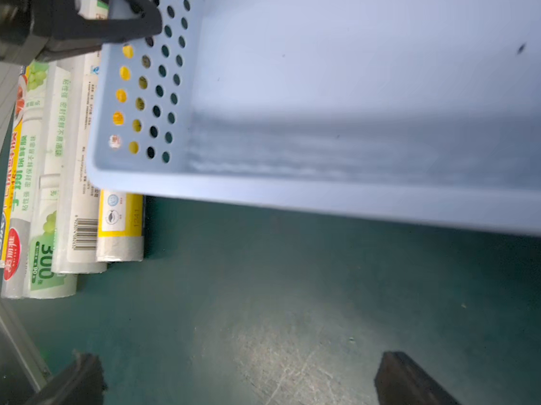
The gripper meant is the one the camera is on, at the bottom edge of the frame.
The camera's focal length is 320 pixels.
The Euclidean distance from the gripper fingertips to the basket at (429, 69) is 7.5 inches.
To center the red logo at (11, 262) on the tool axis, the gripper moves 9.3 inches to the left and 4.8 inches down.
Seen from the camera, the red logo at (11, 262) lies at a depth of 13.3 inches.
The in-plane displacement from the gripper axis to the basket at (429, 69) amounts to 4.4 inches to the right and 2.5 inches up.
